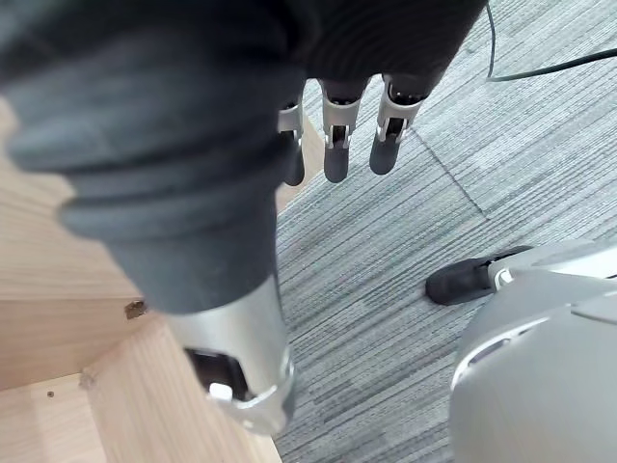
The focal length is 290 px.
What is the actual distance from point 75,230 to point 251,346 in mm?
46

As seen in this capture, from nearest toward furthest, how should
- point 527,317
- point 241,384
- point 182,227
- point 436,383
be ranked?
point 182,227 < point 241,384 < point 527,317 < point 436,383

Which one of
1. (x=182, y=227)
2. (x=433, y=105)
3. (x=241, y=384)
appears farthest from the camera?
(x=433, y=105)

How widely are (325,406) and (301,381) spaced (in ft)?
0.210

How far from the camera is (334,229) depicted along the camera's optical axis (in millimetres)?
614

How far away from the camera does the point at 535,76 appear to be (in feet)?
1.740

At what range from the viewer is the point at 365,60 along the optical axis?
71mm

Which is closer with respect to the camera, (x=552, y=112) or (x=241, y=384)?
(x=241, y=384)

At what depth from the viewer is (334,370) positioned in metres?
0.571

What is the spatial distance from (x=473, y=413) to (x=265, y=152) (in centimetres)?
9.5

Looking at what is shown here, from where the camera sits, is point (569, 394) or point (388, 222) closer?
point (569, 394)

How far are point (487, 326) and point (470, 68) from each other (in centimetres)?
61.8

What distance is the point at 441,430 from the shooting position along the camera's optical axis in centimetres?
49.8

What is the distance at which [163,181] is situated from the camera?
0.050 meters

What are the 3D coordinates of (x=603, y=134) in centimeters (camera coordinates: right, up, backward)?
(51.1, 18.3, -48.3)

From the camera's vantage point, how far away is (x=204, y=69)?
4.4 cm

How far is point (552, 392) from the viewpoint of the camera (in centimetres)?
7.2

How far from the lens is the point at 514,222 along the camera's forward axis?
0.509 metres

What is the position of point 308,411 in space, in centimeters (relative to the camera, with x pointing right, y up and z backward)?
(1.5, -33.1, -57.6)

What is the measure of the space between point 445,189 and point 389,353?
1.067 feet

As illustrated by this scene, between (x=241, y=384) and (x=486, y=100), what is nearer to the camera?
(x=241, y=384)

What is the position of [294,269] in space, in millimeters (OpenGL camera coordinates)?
(-13, -57, -631)
